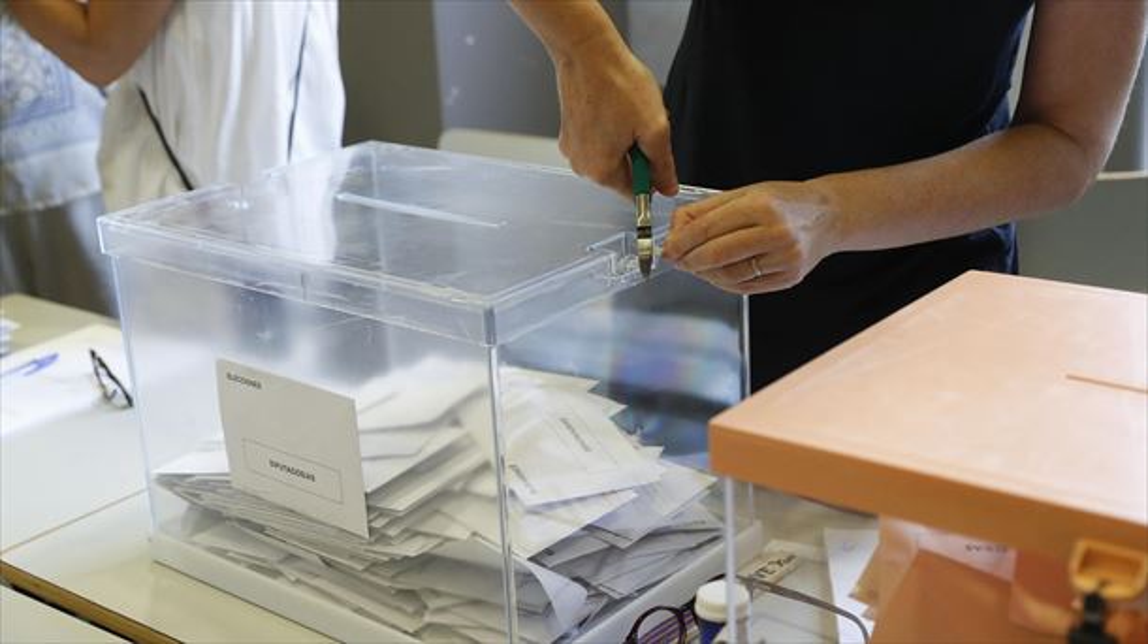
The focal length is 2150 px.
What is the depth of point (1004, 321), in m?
1.46
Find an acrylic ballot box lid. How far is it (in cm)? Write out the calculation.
Pixel: (399, 240)
Endpoints: (100, 228), (659, 234)
Size in pixels = sqrt((659 - 100)^2 + (234 - 228)^2) = 559 px
True size ≈ 47.1 cm
Depth = focal length * true size / size in pixels = 2150 * 47.1 / 559 = 181.2 cm
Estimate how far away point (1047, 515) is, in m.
1.24
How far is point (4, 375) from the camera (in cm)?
240.9
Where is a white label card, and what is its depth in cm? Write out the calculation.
Pixel: (292, 445)
Endpoints: (215, 364), (367, 535)
Size in pixels = sqrt((367 - 215)^2 + (535 - 364)^2) = 229 px
True size ≈ 18.6 cm
Depth = focal length * true size / size in pixels = 2150 * 18.6 / 229 = 174.6 cm
